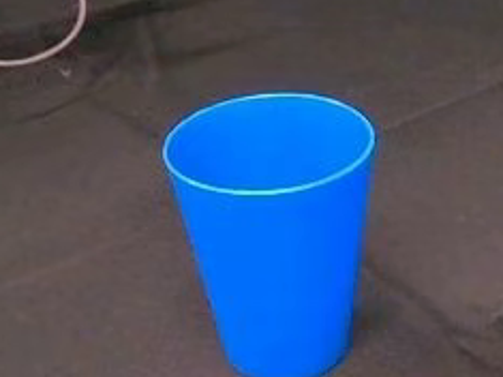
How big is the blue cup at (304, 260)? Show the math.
Real size ≈ 9.3 cm
Edge pixels: (253, 96), (336, 362)
Size in pixels = √((336 − 253)² + (362 − 96)²) = 279 px
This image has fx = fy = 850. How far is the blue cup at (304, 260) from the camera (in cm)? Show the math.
Distance from the camera = focal length × real size ÷ size in pixels = 850 × 9.3 ÷ 279 = 28.3 cm
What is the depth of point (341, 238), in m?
0.250
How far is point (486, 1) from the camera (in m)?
0.555
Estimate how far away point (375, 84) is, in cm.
47.2
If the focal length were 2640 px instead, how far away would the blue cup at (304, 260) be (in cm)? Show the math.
Distance from the camera = focal length × real size ÷ size in pixels = 2640 × 9.3 ÷ 279 = 88.0 cm
